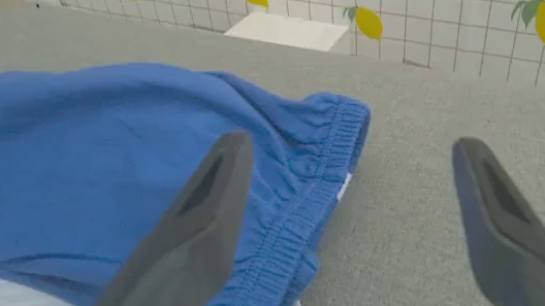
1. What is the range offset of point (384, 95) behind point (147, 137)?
Approx. 12.8 centimeters
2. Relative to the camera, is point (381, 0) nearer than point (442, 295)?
No
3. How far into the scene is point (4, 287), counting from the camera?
Approx. 23.1 centimeters
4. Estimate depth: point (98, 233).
Approx. 23.6 centimeters
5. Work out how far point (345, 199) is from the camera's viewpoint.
Approx. 29.1 centimeters
